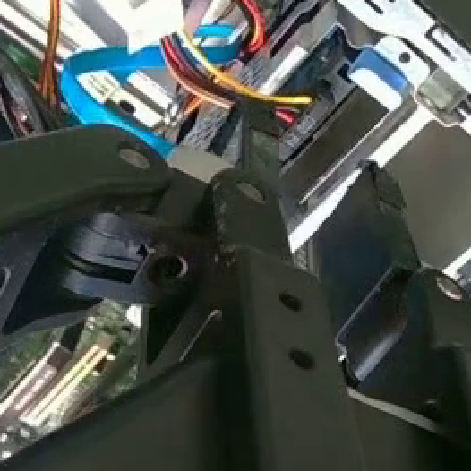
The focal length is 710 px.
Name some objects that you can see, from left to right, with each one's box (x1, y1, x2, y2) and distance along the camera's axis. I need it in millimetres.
1. green circuit board: [0, 41, 41, 82], 352 mm
2. green circuit board: [48, 301, 141, 430], 431 mm
3. blue flat cable: [59, 23, 242, 156], 235 mm

